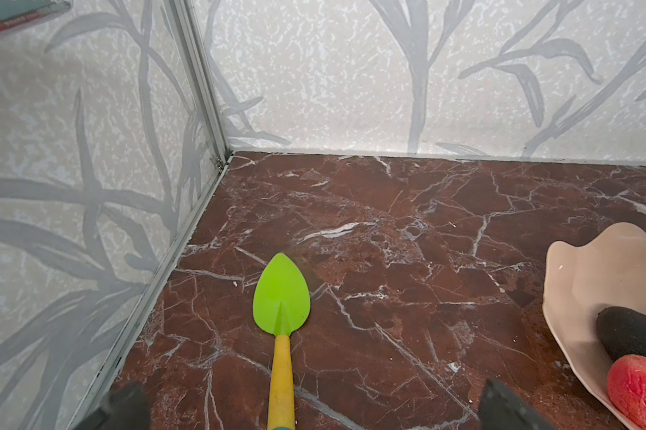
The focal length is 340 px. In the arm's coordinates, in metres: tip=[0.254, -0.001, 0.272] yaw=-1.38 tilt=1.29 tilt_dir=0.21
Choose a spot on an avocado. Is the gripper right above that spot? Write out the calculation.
Avocado: pixel (628, 332)
Going straight down, the gripper lands: below the image
Gap right in the image ≈ 0.294 m
Gap up in the image ≈ 0.126 m
Image right, in the arm's axes = (cos(yaw), sin(yaw)) = (cos(-1.38), sin(-1.38)) = (0.190, -0.982)
Image up, in the arm's axes = (-sin(yaw), cos(yaw)) = (0.982, 0.190)
Move = gap right × image right + gap up × image up = 0.294 × (0.190, -0.982) + 0.126 × (0.982, 0.190) = (0.180, -0.265) m
Target = tip + move = (0.254, -0.001) + (0.180, -0.265) = (0.434, -0.266) m
Distance to move = √(0.180² + (-0.265)²) = 0.320 m
Lined up (within 0.02 m)? 0.320 ≥ 0.02, so no
